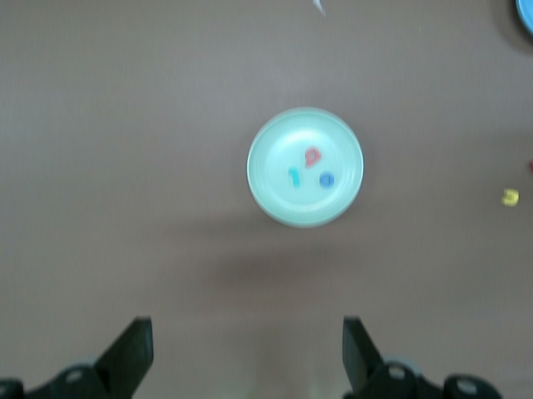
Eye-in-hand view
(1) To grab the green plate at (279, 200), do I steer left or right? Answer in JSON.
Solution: {"result": "right"}
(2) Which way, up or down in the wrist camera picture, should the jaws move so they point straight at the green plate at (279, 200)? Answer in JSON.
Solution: {"result": "up"}
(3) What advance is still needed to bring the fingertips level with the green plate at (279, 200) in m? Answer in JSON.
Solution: {"result_m": 0.412}
